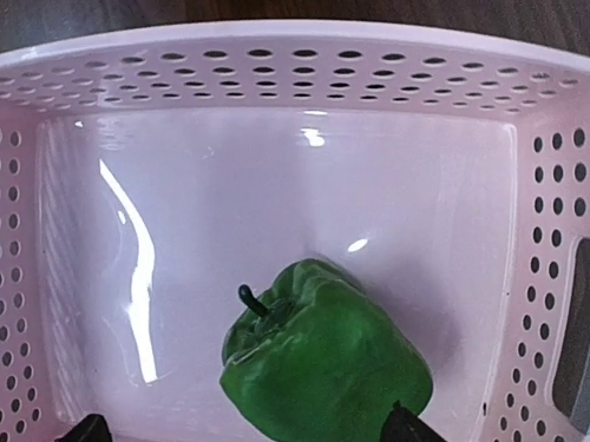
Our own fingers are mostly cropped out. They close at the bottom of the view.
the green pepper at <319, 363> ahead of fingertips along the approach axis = 0.040 metres
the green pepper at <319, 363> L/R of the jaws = right
